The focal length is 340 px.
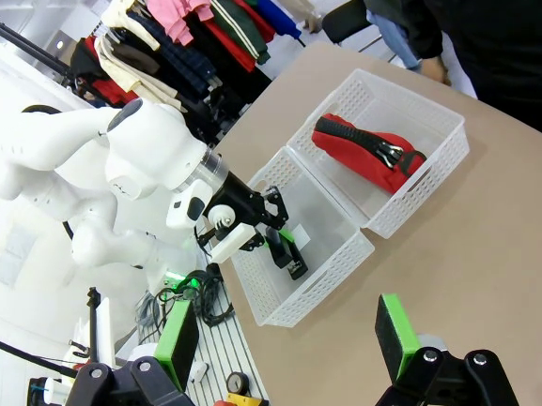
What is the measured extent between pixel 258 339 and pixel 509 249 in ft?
1.428

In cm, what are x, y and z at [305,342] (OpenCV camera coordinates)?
(5.4, 22.1, 50.7)

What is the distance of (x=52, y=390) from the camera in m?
0.917

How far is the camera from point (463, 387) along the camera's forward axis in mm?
80

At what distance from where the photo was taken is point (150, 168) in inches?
18.13

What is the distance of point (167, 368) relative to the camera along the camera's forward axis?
0.097 metres

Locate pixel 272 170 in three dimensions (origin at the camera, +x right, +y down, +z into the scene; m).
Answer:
(0.004, -0.066, 0.685)

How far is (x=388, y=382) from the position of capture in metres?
0.385

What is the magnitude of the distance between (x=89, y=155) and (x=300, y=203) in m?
1.563

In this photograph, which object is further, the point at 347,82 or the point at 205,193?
the point at 347,82

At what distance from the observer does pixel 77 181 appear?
175.9cm

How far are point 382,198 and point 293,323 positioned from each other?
25.0 cm

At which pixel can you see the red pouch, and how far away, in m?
(370,155), 0.513 m

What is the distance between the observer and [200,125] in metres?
2.852

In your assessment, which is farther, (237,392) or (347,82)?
(237,392)

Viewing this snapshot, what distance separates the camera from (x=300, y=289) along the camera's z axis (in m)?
0.473

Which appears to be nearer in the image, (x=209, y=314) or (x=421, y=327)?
(x=421, y=327)

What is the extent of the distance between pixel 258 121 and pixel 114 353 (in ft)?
3.139
